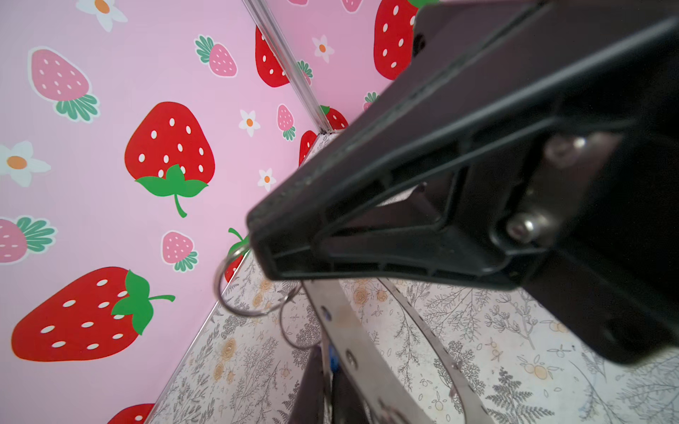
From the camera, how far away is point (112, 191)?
0.447 meters

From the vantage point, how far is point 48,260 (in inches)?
15.63

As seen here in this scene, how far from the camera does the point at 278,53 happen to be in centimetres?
65.7

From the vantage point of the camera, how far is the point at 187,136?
52.8cm

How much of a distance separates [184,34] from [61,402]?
0.703 meters

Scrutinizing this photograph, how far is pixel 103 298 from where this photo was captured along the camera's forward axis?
45.6 cm

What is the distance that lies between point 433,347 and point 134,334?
0.588 metres

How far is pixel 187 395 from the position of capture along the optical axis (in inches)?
19.46

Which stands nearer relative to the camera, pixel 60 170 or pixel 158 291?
pixel 60 170

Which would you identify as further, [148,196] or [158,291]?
[158,291]

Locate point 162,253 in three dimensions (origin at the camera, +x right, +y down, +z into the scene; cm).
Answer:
(-36.7, 6.2, 52.3)

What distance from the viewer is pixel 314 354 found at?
0.088 meters

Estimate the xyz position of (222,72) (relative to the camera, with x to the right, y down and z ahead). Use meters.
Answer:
(-0.255, -0.334, 0.564)

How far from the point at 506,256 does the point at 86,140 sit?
0.601 m

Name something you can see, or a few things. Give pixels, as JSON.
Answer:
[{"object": "band", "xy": [349, 330]}]

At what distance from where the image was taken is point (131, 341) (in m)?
0.499

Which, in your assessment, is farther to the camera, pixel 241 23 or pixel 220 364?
pixel 241 23

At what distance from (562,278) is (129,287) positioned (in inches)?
25.31
